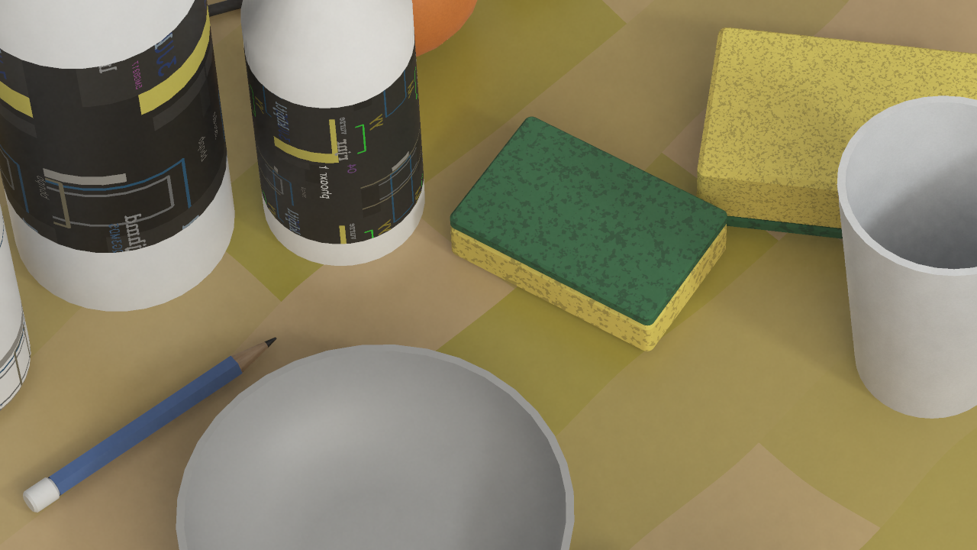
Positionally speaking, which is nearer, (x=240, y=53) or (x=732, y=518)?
(x=732, y=518)

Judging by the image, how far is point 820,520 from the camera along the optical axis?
4.906 ft

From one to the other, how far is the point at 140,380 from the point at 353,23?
176 mm

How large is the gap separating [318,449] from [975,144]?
0.894 feet

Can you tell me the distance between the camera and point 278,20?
1.465 meters

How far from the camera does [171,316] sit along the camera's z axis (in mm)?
1556

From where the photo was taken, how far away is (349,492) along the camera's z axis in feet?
4.931

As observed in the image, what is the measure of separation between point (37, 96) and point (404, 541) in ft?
0.708

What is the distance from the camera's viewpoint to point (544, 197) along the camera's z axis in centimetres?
155.4

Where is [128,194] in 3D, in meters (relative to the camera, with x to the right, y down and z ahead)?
(-0.135, -0.030, 1.496)

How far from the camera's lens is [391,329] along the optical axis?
61.01 inches

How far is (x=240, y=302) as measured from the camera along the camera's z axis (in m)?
1.559

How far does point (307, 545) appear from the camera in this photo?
1.490 meters

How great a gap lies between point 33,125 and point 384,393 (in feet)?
0.551

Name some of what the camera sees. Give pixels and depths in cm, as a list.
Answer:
- pencil (140,428): 151.6 cm

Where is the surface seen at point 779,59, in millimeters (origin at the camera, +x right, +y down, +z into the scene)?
(115, -85, 1577)

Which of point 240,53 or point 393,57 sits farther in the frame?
point 240,53
